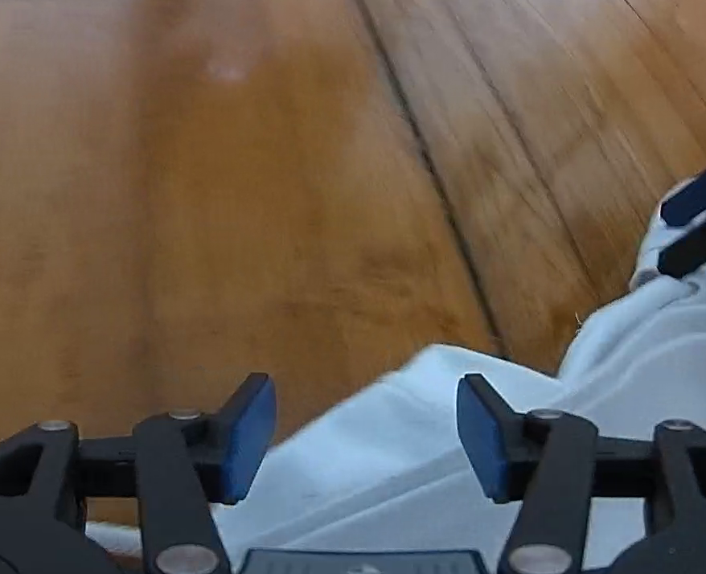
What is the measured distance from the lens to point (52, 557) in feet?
0.193

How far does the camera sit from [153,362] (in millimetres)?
197

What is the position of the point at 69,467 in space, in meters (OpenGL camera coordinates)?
(-0.044, -0.028, -0.082)

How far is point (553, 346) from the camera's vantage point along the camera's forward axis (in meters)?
0.260

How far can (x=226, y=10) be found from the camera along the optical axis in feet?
1.015

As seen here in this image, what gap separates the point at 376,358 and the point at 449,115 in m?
0.162

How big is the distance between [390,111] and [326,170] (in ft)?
0.211

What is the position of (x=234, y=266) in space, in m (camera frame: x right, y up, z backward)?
(-0.045, 0.008, -0.228)

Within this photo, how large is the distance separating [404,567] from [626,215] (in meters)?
0.325

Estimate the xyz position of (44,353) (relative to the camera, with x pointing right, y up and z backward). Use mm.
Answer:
(-105, -23, -184)

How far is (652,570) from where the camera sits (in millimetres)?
57

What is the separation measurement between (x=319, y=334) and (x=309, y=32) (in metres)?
0.190

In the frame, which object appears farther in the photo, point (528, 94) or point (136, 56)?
point (528, 94)

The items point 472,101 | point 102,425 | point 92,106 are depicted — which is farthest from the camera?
point 472,101

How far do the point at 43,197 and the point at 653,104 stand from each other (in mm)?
450

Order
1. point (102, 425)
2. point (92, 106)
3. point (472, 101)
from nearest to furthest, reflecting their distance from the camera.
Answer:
point (102, 425)
point (92, 106)
point (472, 101)

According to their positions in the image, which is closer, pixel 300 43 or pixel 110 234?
pixel 110 234

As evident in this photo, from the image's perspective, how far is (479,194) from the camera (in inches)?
11.64

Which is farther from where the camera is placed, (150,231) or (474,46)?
(474,46)

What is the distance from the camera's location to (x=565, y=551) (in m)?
0.064

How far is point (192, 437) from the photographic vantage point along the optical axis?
102 mm

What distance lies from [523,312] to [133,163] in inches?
7.19

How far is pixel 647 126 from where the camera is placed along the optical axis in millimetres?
411
